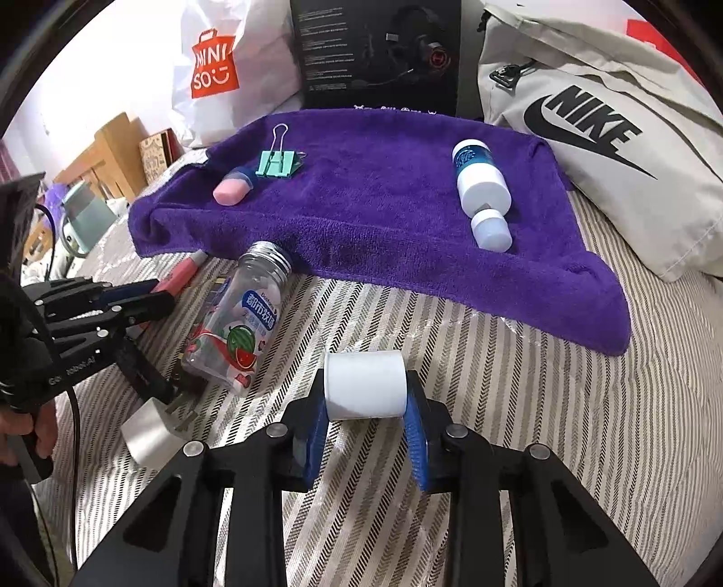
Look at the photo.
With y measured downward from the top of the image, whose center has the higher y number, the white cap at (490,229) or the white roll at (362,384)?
the white roll
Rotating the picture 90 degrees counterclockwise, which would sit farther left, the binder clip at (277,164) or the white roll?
the binder clip
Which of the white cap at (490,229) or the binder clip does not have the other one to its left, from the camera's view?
the binder clip
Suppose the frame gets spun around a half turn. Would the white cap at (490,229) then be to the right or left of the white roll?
left
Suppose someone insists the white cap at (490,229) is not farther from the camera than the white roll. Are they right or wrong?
wrong
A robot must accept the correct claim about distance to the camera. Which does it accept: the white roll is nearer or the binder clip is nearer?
the white roll is nearer
